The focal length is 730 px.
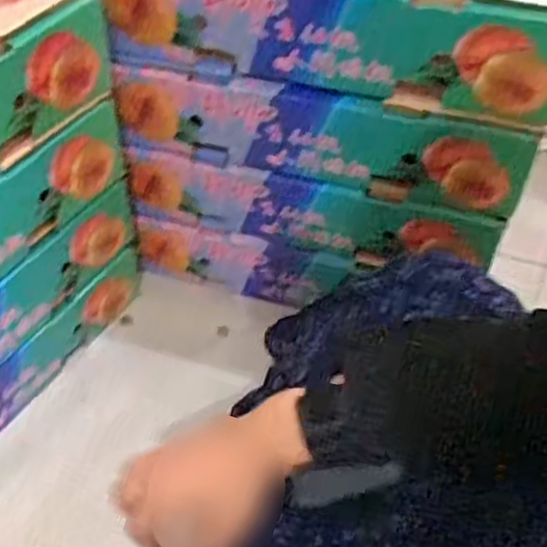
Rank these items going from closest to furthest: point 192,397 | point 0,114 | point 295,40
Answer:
point 0,114 < point 295,40 < point 192,397

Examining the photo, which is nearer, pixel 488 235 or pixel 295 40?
pixel 295 40

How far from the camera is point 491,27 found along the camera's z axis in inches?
21.73

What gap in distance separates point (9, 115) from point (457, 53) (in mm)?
343

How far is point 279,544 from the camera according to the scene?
1.724ft

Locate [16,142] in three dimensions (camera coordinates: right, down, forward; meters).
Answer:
(-0.205, -0.103, 0.580)

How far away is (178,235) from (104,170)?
152mm

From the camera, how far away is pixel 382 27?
0.58 m

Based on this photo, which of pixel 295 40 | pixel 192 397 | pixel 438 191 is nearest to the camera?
pixel 295 40

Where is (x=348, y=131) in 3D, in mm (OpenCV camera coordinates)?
(64, -122, 656)

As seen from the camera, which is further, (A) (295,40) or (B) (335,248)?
(B) (335,248)

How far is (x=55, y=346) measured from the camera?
77.3 cm

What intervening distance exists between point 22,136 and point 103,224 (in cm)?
18.1

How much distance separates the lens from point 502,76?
57.7 centimetres

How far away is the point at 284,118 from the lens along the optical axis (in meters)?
0.66

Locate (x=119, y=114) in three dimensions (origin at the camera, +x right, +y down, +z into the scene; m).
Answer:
(-0.148, -0.150, 0.706)

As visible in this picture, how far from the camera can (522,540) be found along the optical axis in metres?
0.41

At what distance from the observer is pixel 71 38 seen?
569mm

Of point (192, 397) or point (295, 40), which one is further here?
point (192, 397)

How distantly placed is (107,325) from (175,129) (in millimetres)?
246

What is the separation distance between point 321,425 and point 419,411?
6.3 centimetres

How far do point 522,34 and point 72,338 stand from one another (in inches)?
20.60

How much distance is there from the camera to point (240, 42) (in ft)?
2.05
